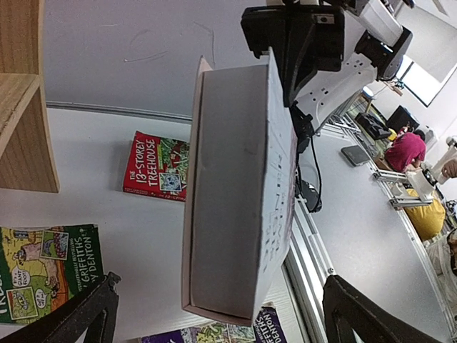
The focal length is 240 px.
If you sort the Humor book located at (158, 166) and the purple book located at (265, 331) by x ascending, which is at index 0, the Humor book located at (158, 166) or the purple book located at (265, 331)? the Humor book
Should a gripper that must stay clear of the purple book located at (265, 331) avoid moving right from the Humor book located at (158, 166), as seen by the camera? yes
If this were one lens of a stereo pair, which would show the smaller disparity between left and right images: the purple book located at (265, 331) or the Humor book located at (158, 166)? the Humor book
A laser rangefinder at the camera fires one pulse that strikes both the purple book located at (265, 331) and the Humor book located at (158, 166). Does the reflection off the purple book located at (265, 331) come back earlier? yes
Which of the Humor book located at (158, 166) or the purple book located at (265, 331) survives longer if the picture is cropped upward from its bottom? the Humor book
